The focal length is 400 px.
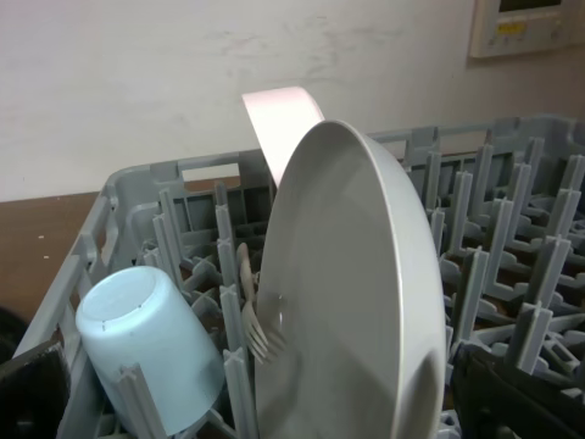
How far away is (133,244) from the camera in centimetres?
41.4

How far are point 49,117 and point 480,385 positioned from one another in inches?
24.96

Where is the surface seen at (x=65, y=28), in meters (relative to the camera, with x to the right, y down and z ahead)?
(-0.302, -0.254, 0.495)

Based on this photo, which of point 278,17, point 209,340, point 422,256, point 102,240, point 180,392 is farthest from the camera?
point 278,17

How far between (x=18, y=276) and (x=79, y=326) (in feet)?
0.922

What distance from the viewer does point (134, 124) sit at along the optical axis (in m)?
0.569

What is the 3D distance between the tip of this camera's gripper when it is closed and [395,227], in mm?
54

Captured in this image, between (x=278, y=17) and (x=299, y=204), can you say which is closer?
(x=299, y=204)

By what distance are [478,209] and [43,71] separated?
0.587 m

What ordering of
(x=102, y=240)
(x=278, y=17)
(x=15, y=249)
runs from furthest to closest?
1. (x=278, y=17)
2. (x=15, y=249)
3. (x=102, y=240)

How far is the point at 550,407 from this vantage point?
0.228 feet

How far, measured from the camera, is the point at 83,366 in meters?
0.248

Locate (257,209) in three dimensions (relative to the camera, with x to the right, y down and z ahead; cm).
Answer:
(-4.1, -1.2, 45.7)

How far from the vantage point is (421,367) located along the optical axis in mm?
104

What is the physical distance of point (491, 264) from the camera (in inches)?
14.01

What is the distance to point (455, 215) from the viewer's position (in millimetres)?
402

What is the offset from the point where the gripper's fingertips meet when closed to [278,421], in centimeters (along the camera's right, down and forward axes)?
(0.0, 9.0, 15.0)

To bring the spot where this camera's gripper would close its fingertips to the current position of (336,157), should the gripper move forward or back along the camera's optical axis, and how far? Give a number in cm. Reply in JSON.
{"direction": "forward", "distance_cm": 9.2}

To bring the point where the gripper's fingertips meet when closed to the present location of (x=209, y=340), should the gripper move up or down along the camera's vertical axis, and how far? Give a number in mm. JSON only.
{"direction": "down", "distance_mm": 46}

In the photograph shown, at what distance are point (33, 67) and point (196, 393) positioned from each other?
515mm

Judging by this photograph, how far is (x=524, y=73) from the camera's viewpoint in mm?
617

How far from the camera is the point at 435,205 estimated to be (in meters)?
0.480

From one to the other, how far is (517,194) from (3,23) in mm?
639

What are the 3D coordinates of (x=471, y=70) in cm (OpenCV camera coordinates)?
(26.0, -21.9, 60.3)

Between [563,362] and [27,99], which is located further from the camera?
[27,99]

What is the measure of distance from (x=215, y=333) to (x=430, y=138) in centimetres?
31.2

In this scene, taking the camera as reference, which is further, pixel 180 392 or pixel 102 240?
pixel 102 240
